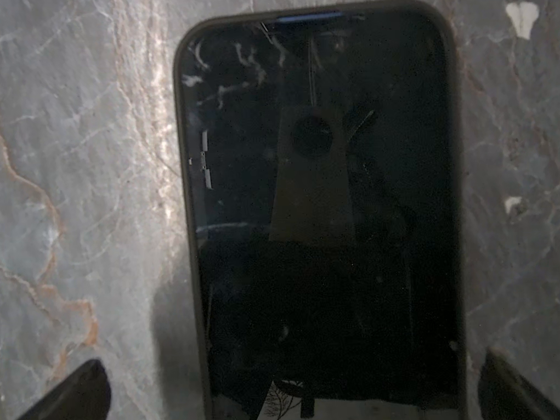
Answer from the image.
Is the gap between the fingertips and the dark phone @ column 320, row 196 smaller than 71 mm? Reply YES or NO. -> YES.
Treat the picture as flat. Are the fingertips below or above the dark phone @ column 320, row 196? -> Below.
